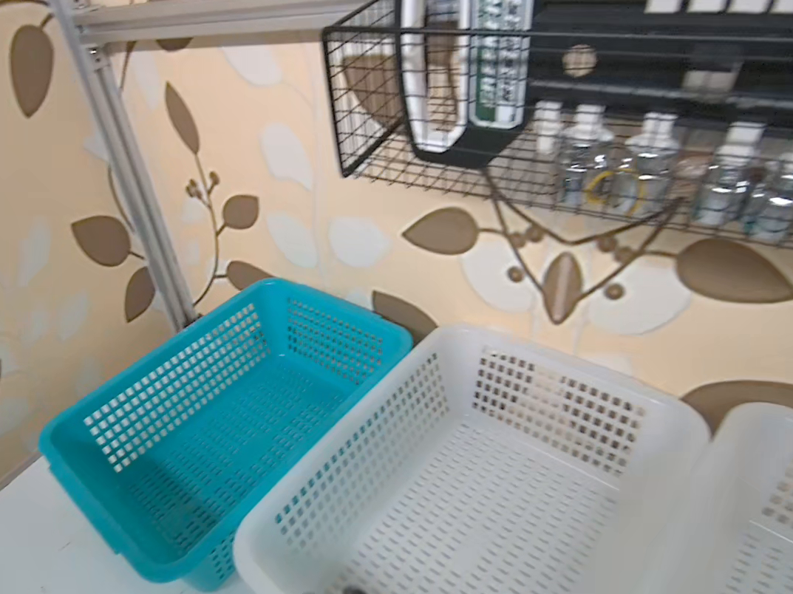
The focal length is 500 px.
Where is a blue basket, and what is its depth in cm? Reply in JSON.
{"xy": [176, 445], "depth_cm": 61.8}
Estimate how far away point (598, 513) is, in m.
0.474
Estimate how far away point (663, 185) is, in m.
0.252
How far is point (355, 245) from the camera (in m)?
0.588
